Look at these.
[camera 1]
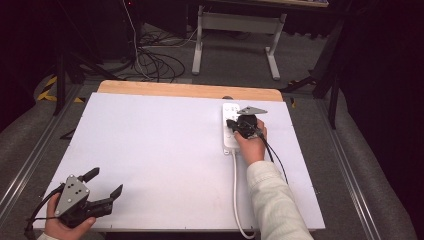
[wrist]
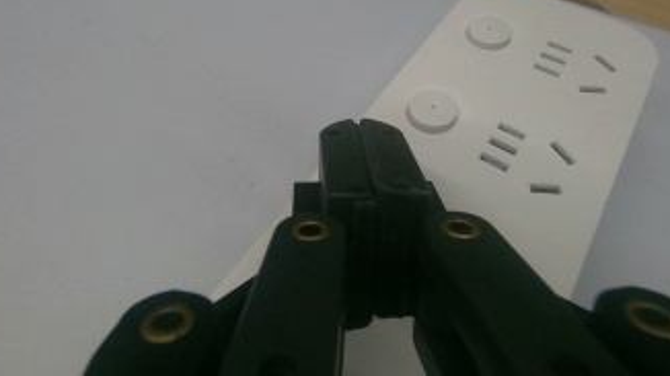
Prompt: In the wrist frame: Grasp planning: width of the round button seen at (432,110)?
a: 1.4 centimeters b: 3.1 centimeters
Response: a

